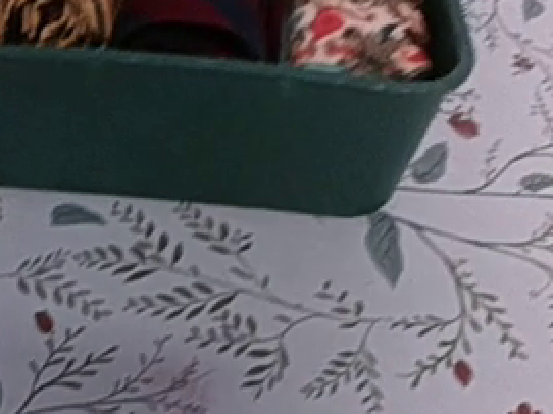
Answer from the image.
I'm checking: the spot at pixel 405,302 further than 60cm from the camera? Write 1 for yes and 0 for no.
0
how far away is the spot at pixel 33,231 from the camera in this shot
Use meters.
Looks like 0.261m.
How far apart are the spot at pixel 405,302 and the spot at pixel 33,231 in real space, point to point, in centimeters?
Around 14.7cm, point to point.
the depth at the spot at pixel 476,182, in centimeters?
Looks like 30.8cm.
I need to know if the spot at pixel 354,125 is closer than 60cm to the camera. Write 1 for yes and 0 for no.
1
